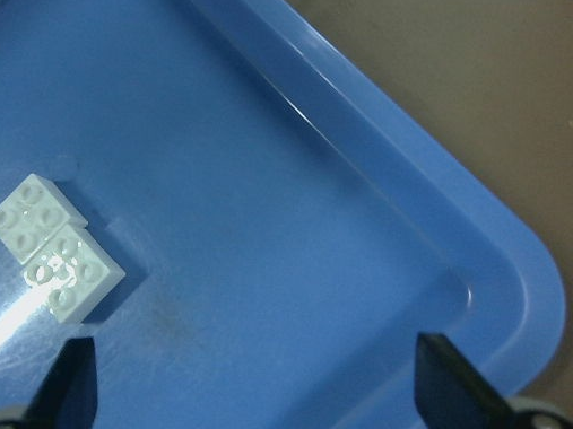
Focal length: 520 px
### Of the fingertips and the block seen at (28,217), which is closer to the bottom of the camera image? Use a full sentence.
The fingertips are nearer the bottom of the camera image than the block seen at (28,217).

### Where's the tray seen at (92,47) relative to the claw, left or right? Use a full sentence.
The side of the gripper that the tray is on is the left.

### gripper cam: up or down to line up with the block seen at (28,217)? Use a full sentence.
To point straight at the block seen at (28,217), the robot's hand shifts in its camera picture up.

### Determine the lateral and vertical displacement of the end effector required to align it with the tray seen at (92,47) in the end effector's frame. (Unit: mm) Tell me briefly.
It's 79 mm left and 107 mm up.

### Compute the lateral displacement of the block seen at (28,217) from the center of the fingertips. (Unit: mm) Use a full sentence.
For the fingers to line up with the block seen at (28,217), the hand should shift 99 mm left.

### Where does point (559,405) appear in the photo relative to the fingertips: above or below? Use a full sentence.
Point (559,405) appears below the fingertips in the photo.

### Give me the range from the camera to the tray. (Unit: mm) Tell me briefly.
The scene depth at the tray is 288 mm.

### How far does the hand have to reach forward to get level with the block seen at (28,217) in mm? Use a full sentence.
Only counting the approach direction, the block seen at (28,217) is forward of the fingertip plane by 88 mm.

